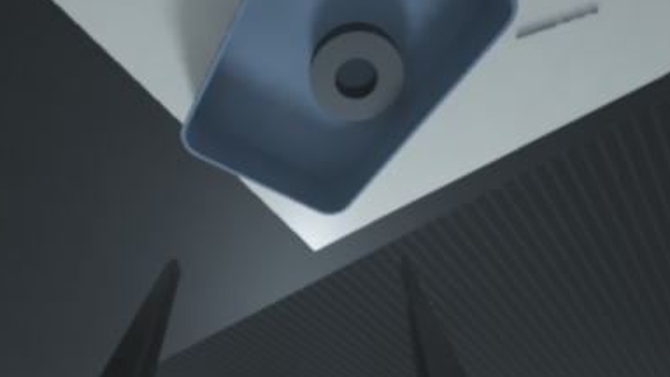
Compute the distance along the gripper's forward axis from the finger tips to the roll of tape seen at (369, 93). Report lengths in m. 0.218 m along the approach axis.
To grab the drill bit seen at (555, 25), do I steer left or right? The drill bit seen at (555, 25)? right.
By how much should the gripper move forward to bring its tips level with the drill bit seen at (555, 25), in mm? Still 236 mm.
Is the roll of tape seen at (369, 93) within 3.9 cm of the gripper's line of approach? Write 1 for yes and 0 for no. 0
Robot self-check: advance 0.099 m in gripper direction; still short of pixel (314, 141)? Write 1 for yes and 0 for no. 1
